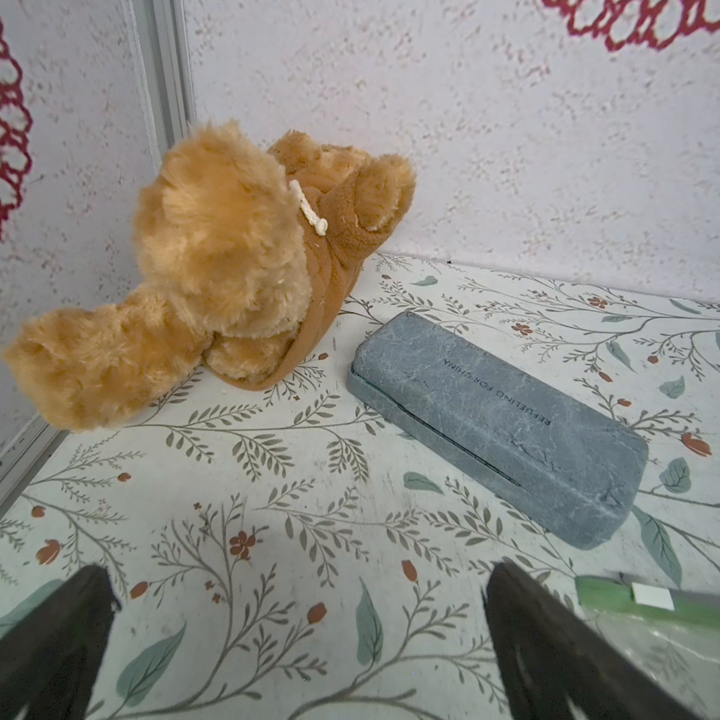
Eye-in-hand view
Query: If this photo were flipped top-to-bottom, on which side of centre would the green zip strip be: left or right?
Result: right
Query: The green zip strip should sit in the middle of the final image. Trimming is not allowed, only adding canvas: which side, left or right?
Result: right
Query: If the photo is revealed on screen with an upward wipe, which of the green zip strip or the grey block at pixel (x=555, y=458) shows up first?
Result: the green zip strip
